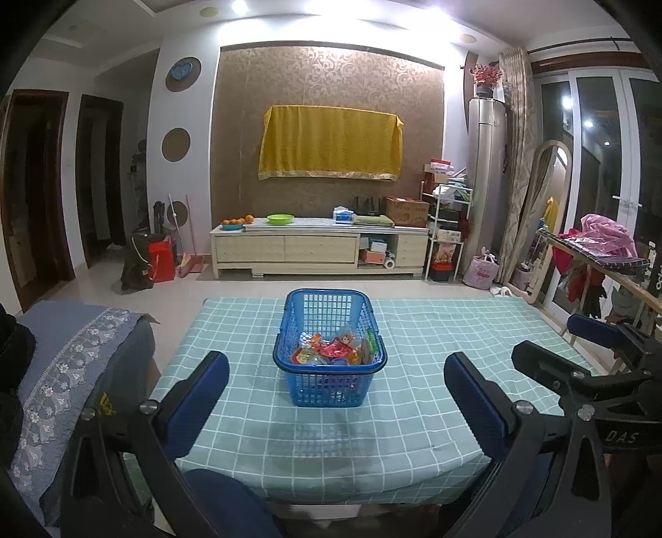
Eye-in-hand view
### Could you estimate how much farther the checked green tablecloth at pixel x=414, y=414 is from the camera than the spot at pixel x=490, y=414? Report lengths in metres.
Roughly 0.346 m.

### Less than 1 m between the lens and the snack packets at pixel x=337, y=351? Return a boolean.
True

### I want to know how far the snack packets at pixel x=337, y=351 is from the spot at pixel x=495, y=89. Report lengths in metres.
Roughly 2.628 m.

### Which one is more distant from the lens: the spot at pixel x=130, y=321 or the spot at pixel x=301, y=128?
The spot at pixel x=301, y=128.

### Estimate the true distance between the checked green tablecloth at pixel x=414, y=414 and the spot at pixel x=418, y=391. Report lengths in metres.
Roughly 0.065 m.

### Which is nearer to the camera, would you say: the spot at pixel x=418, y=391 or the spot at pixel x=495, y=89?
The spot at pixel x=418, y=391.

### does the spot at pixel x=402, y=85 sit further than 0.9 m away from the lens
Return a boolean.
True

